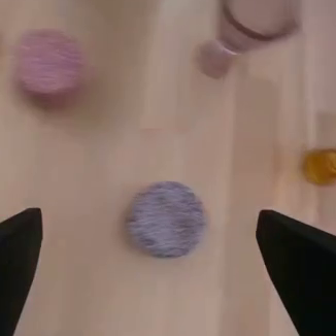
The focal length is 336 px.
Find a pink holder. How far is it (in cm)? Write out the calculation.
Position in the image: (49, 62)
Edges: (15, 67), (84, 67)
Span in the image = 84 - 15 = 69 px
Real span ≈ 5.9 cm
Depth = focal length · real span / span in the image = 336 · 5.9 / 69 = 28.7 cm
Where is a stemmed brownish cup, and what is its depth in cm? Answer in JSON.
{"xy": [254, 13], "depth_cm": 26.9}
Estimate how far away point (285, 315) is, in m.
0.307
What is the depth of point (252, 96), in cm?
35.2
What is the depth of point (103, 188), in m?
0.308
